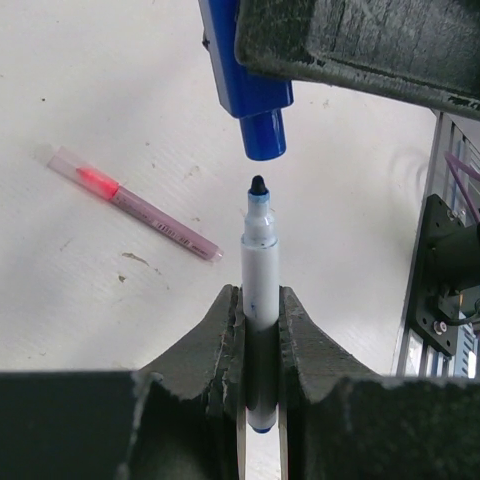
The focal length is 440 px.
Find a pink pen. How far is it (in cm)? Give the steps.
Position in the image: (64, 164)
Edges: (54, 155), (216, 260)
Apparent span = sqrt((216 - 54)^2 + (260 - 155)^2) = 193 px
Real span: about 11.9 cm
Depth = focal length * real span / apparent span = 440 * 11.9 / 193 = 27.1 cm
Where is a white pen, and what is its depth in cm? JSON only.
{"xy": [261, 275], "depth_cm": 10.3}
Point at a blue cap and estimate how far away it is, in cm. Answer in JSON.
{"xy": [261, 125], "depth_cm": 9.2}
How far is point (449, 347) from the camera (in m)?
0.439
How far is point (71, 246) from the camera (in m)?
0.245
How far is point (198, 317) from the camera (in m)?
0.279
